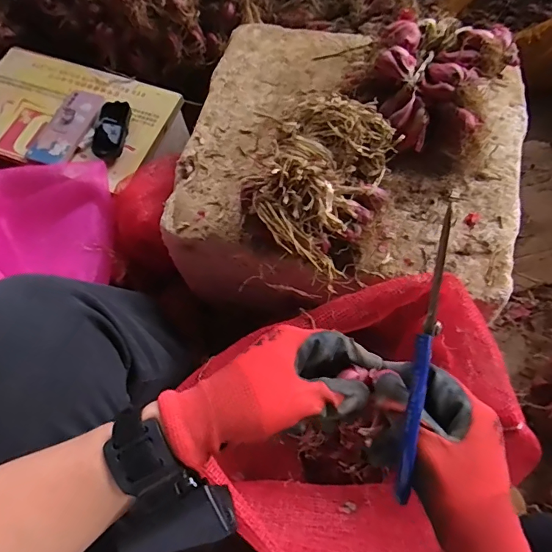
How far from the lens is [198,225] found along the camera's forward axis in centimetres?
57.6

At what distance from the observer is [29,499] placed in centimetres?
25.8

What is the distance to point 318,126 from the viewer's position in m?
0.49

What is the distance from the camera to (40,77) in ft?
2.84

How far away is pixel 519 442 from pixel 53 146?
811 mm

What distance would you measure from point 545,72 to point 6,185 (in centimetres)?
111.6

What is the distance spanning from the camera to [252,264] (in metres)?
0.58

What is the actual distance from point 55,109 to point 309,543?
82.8 centimetres

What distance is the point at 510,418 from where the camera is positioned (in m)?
0.44

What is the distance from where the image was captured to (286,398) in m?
0.29

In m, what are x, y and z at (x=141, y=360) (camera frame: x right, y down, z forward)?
(-0.133, 0.084, 0.440)

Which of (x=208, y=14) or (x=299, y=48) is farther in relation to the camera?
(x=208, y=14)

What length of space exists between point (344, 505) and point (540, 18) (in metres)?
1.10

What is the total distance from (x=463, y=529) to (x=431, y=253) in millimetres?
334

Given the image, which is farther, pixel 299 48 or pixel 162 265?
pixel 162 265

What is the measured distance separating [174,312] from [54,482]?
533 mm

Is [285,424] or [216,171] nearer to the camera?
[285,424]

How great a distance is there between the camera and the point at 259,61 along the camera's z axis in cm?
67.6

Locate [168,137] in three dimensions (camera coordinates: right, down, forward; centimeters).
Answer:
(-20.8, -26.6, 85.6)

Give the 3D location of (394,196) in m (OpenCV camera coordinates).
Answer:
(0.150, -0.101, 0.562)

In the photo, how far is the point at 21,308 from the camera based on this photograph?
33.6cm

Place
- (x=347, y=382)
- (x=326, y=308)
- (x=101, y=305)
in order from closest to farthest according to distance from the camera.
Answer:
(x=347, y=382) → (x=101, y=305) → (x=326, y=308)

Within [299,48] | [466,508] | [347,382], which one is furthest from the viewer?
[299,48]
